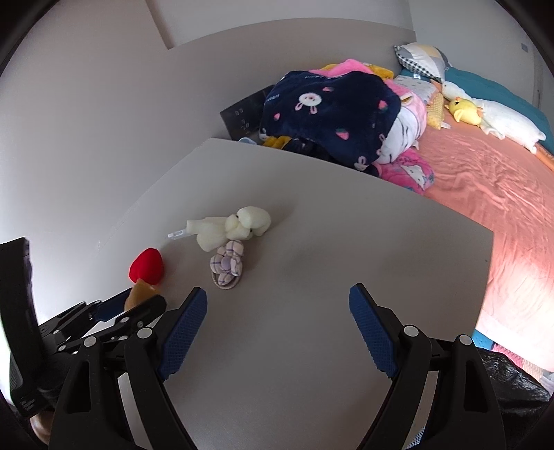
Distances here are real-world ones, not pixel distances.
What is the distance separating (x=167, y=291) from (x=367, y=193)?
0.228 metres

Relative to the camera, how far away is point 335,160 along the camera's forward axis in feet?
1.147

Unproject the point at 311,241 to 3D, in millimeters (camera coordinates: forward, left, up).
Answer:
(184, -30, -8)

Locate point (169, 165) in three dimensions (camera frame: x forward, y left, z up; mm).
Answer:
(362, 212, 130)

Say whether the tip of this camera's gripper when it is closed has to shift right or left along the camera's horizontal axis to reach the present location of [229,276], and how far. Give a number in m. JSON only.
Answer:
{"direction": "left", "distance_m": 0.042}

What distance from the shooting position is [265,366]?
0.428ft

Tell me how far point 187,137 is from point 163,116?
71mm

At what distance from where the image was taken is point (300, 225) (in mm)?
197

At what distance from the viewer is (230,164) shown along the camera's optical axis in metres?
0.301

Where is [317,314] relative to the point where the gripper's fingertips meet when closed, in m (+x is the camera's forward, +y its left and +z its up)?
(0.016, -0.028, -0.023)

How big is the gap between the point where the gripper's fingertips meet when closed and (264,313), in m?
0.039

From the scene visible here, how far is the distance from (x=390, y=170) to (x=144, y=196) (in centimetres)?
51.5

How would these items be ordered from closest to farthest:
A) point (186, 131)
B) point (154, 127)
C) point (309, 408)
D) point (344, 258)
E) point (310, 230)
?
point (309, 408) < point (344, 258) < point (310, 230) < point (154, 127) < point (186, 131)

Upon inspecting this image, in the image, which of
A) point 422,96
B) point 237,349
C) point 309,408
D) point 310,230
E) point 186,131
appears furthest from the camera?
point 422,96

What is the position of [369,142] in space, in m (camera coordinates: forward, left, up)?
(0.311, -0.155, 0.152)

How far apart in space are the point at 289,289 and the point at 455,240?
6.14 inches

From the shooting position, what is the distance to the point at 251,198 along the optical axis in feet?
0.788

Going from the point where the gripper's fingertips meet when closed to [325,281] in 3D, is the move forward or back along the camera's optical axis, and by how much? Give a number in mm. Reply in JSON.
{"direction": "forward", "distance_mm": 29}

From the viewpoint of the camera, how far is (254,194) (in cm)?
24.3

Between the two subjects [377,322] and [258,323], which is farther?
[258,323]

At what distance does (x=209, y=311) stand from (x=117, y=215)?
305 millimetres

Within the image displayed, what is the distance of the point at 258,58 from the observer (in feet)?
1.218

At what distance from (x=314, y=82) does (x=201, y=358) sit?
18.06 inches

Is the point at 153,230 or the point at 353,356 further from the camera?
the point at 153,230

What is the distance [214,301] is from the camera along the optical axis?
0.568 ft

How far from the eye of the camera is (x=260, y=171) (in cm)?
26.8

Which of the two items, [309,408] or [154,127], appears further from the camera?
[154,127]
